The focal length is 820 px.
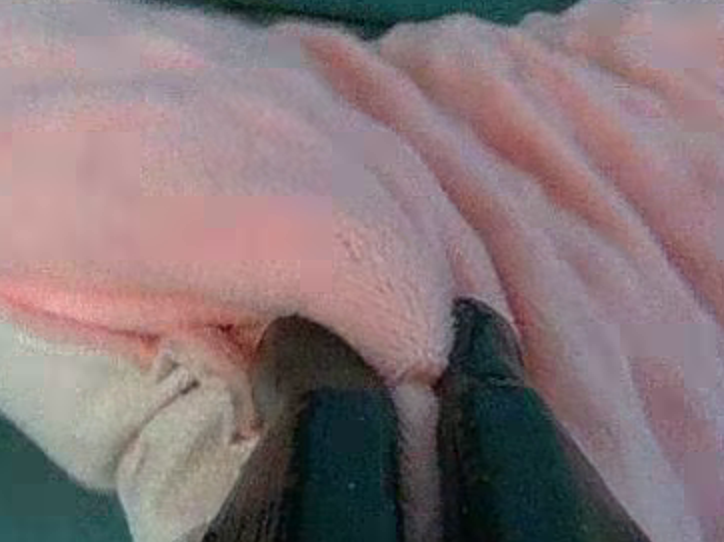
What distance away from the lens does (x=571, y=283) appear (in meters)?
0.122

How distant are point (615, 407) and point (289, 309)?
0.047m

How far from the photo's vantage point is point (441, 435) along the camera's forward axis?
7.8 cm

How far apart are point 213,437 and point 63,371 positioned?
1.18 inches

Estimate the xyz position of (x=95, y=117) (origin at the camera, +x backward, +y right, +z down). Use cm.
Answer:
(-11.0, -3.6, -2.1)

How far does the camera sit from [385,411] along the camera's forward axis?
0.075 m

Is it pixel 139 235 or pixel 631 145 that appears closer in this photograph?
pixel 139 235

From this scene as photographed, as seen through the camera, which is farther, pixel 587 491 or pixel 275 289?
pixel 275 289

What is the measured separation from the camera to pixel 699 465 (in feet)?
0.372

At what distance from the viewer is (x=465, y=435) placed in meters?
0.073

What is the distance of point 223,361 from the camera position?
106mm

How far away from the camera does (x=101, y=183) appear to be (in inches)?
4.17

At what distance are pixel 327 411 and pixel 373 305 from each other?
0.055 ft

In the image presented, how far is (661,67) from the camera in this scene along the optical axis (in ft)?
0.544

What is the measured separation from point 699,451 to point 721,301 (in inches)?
1.26

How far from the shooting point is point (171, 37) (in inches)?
5.10

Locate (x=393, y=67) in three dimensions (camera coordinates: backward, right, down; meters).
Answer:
(-0.158, 0.006, -0.039)

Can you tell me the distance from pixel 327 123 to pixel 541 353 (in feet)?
0.141

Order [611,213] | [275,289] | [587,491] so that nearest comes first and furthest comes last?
[587,491] < [275,289] < [611,213]

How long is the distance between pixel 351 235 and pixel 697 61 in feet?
0.355

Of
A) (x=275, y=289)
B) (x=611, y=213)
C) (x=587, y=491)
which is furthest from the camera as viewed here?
(x=611, y=213)

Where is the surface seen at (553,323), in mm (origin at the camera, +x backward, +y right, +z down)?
(-114, 26, 7)

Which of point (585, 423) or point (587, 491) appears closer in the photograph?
point (587, 491)
